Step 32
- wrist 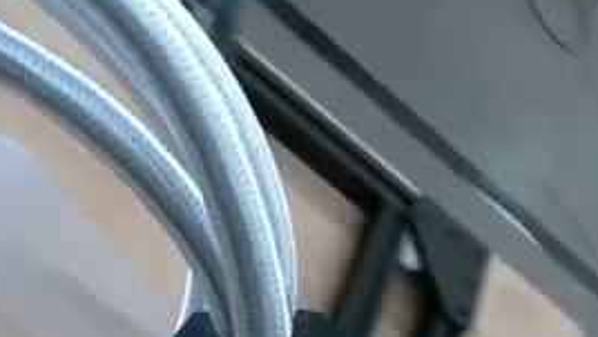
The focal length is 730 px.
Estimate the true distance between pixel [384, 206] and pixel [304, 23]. Around 1.43 m
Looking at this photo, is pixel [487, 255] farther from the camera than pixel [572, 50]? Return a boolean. False
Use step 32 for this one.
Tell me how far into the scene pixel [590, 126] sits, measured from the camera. Around 2.34 m
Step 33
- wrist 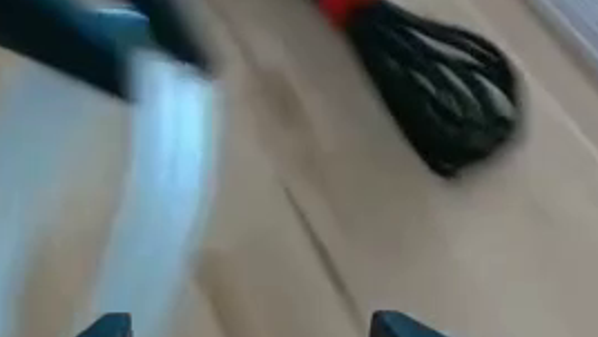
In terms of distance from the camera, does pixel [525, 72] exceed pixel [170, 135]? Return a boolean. True
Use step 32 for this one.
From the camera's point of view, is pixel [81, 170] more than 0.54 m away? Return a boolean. False
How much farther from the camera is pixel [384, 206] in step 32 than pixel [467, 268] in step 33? 0.16 m
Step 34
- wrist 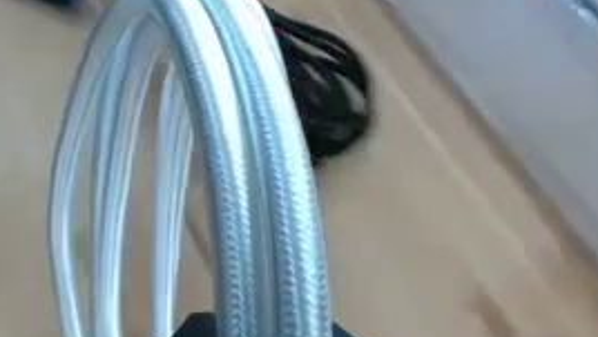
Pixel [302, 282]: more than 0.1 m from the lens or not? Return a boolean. False
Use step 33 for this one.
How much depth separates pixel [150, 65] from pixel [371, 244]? Around 0.10 m
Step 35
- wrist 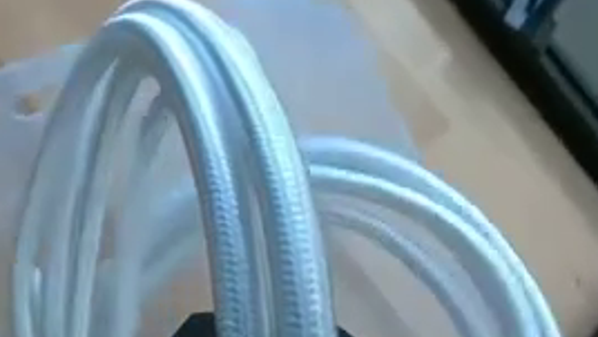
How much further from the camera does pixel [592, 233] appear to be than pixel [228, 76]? Around 0.28 m
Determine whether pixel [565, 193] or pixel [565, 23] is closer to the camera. Pixel [565, 193]
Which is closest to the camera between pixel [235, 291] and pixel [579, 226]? Pixel [235, 291]
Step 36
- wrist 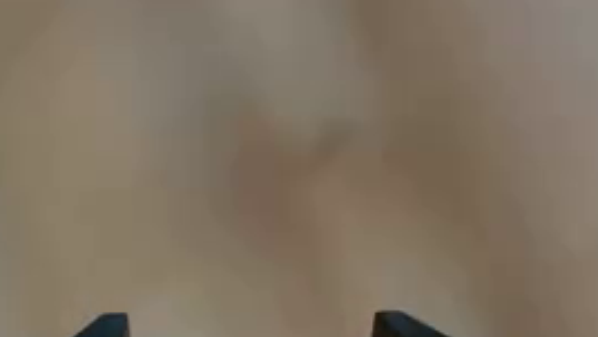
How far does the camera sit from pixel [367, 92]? Around 0.22 m
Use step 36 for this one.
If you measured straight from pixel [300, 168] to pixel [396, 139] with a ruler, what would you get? Around 0.03 m
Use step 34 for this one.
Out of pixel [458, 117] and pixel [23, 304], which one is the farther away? Pixel [458, 117]
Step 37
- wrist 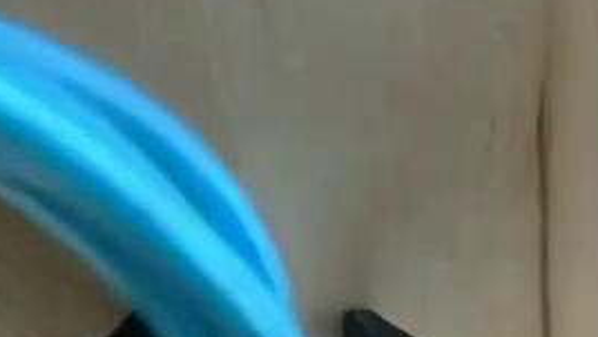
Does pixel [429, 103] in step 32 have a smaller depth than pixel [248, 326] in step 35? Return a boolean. False
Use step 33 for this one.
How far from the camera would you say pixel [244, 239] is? Around 0.27 m
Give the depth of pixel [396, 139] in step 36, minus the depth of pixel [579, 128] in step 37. 0.12 m
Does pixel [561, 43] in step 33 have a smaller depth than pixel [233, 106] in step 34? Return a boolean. False
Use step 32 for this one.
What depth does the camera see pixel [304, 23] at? Around 1.80 m
